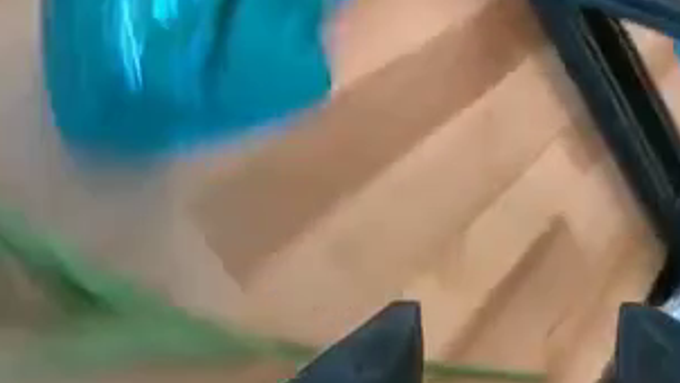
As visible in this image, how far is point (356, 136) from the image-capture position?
374mm

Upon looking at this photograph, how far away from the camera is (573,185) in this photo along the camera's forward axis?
47.8cm

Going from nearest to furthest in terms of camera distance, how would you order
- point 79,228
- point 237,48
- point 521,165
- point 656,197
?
point 237,48 < point 79,228 < point 521,165 < point 656,197

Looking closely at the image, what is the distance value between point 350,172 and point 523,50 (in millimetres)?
189

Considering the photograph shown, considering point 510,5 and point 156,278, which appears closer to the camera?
point 156,278

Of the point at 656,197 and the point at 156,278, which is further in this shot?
the point at 656,197

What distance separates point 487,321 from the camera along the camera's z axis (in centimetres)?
39.2

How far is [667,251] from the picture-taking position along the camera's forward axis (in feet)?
1.727

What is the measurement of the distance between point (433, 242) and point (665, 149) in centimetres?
25.8

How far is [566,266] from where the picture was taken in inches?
17.62

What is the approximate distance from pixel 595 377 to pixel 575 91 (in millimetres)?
205

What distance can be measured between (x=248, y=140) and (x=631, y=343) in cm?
26.0

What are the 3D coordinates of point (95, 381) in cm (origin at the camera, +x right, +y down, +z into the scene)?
(-8.4, 6.7, 27.0)

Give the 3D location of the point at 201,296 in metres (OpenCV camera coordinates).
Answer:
(-0.054, 0.042, 0.302)

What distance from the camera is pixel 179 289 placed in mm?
297

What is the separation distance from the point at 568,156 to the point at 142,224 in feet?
0.981

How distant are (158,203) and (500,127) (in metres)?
0.227

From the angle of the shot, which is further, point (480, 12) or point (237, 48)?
point (480, 12)

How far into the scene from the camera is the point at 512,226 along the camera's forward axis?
0.428 metres

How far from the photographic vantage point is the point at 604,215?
0.492 meters

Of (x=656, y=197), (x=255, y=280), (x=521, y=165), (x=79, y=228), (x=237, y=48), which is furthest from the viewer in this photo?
(x=656, y=197)

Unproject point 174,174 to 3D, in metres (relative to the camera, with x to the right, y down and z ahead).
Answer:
(-0.065, -0.007, 0.311)

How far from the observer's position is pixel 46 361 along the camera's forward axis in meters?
0.263
